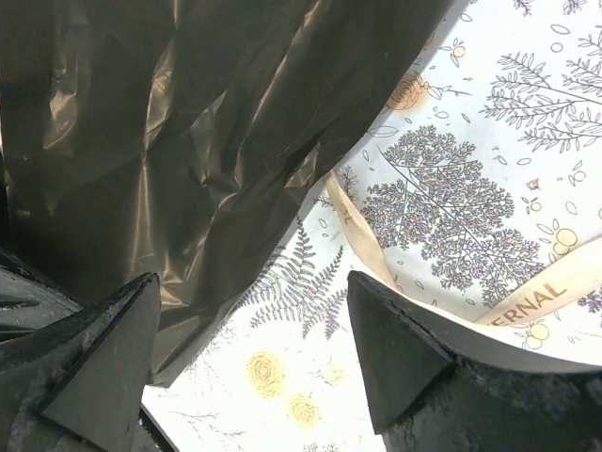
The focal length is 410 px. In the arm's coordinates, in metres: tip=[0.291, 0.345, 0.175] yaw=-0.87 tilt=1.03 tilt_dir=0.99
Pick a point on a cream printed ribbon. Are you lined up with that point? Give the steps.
Cream printed ribbon: pixel (601, 258)
Going straight down, the gripper lands at: (355, 273)
Offset right in the image ~ 0.144 m
Offset up in the image ~ 0.008 m
Image right, in the arm's axes = (cos(yaw), sin(yaw)) = (cos(-0.87), sin(-0.87)) = (0.645, -0.764)
Image up, in the arm's axes = (-sin(yaw), cos(yaw)) = (0.764, 0.645)
Move = offset right * image right + offset up * image up = 0.144 * (0.645, -0.764) + 0.008 * (0.764, 0.645) = (0.099, -0.105) m
New position = tip + move = (0.291, 0.345) + (0.099, -0.105) = (0.390, 0.240) m
Length of the move = sqrt(0.099**2 + (-0.105)**2) = 0.144 m
Lined up (within 0.02 m)? 0.144 >= 0.02, so no
